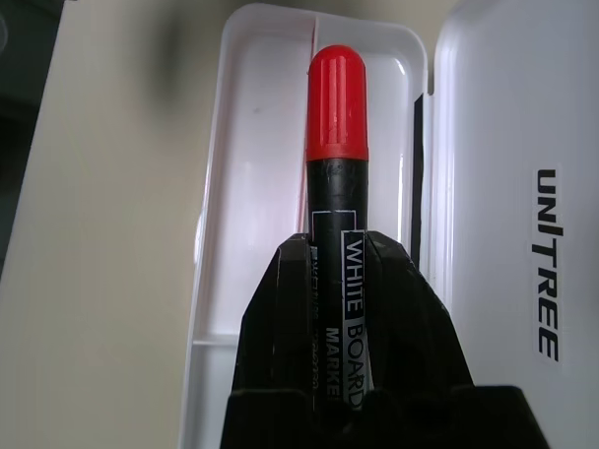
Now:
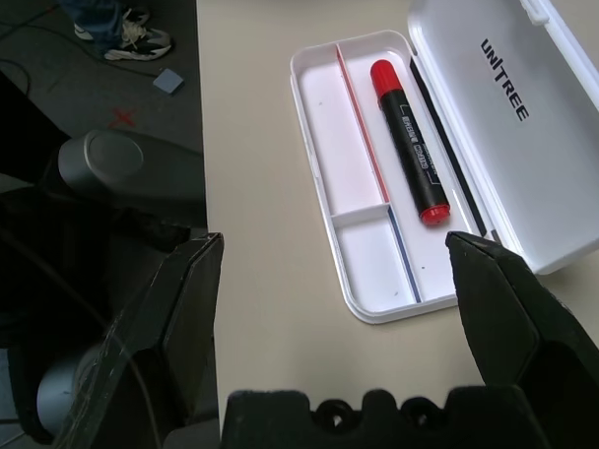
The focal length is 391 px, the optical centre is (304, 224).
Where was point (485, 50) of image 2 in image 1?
[540, 186]
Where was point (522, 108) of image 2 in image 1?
[552, 338]
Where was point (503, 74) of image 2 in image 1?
[551, 255]
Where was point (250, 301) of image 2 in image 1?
[30, 430]
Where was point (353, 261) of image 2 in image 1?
[210, 409]
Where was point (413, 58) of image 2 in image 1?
[424, 96]
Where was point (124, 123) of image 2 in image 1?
out of view
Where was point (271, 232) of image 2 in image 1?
[101, 321]
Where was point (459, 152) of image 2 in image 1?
hidden
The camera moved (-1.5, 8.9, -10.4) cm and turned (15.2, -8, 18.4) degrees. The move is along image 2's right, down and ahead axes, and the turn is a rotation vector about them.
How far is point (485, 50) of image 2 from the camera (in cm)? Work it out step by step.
In image 1: (540, 186)
Lens distortion: small
With the camera's turn undone = (540, 186) rotated by (-15.2, 8, -18.4) degrees = (606, 202)
Disparity in y = 202 - 50 = 152 px
Pixels from centre = 202 - 224 = -22 px
Depth = (focal length * move down - pixels from centre * move ahead) / disparity = (391 * 8.9 - (-22) * (-10.4)) / 152 = (3479.9 - 228.8) / 152 = 3251.1 / 152 = 21.4 cm
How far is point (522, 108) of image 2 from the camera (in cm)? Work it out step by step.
In image 1: (552, 338)
Lens distortion: small
With the camera's turn undone = (552, 338) rotated by (-15.2, 8, -18.4) degrees = (716, 364)
Disparity in y = 364 - 108 = 256 px
Pixels from centre = 364 - 224 = 140 px
Depth = (focal length * move down - pixels from centre * move ahead) / disparity = (391 * 8.9 - 140 * (-10.4)) / 256 = (3479.9 - (-1456)) / 256 = 4935.9 / 256 = 19.3 cm
